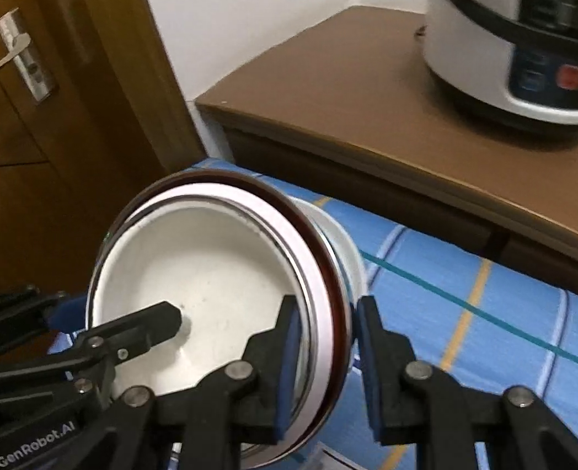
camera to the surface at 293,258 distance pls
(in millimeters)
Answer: 112 mm.
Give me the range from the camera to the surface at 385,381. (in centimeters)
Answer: 7.9 cm.
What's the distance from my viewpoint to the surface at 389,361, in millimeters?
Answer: 85 mm.
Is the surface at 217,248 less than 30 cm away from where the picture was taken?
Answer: Yes.
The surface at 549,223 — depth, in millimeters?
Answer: 202 mm.
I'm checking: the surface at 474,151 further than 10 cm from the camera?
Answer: Yes.
